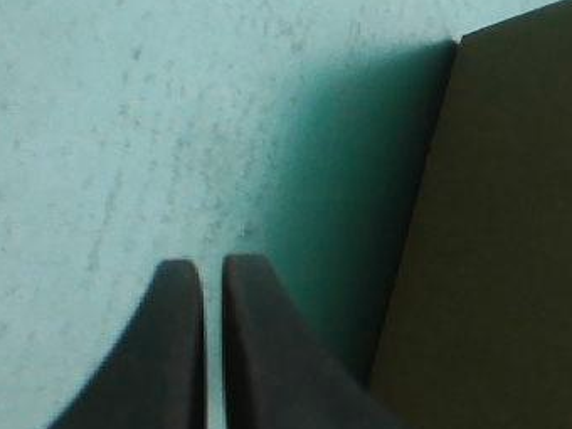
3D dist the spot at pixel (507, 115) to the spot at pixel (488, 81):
1 inch
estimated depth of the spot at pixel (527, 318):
11 inches
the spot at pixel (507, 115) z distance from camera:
13 inches
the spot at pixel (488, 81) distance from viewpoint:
14 inches
